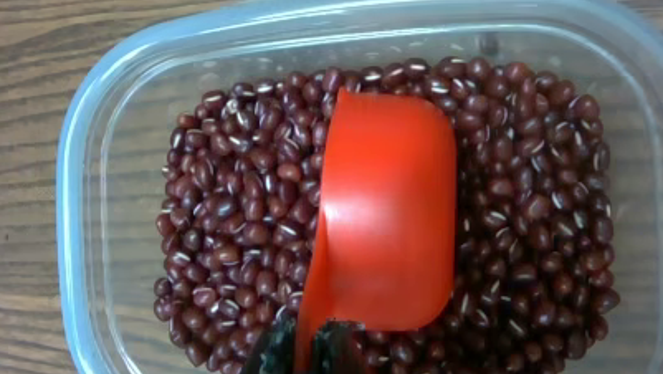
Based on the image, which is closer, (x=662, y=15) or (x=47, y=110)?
(x=662, y=15)

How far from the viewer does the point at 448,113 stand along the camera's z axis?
0.151m

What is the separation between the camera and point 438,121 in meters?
0.132

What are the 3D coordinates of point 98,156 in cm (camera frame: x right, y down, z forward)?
(-6.5, -0.9, 14.9)

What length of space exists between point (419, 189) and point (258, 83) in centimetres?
6.3

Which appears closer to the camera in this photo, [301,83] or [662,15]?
[301,83]

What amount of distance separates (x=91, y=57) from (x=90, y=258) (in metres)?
0.115

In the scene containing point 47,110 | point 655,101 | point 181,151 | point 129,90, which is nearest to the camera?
point 655,101

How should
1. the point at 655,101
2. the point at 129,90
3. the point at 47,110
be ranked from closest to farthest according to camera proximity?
the point at 655,101
the point at 129,90
the point at 47,110

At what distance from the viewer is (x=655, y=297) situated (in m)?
0.178

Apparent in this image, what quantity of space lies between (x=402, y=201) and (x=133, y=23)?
0.520 ft

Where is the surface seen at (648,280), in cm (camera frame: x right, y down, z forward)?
(10.3, 3.0, 17.7)

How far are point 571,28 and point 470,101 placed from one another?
0.115ft

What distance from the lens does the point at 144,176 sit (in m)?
0.220

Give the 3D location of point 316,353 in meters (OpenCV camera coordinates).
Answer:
(-0.002, 0.025, 0.083)

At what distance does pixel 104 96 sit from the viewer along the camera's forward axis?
0.142 metres

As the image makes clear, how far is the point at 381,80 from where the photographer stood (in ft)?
0.485

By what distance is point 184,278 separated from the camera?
16.7cm

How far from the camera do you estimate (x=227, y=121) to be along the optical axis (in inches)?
6.49

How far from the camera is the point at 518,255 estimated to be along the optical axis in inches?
5.97

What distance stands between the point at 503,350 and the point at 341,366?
0.287 ft

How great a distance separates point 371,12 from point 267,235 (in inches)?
2.77

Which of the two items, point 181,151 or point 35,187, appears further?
point 35,187
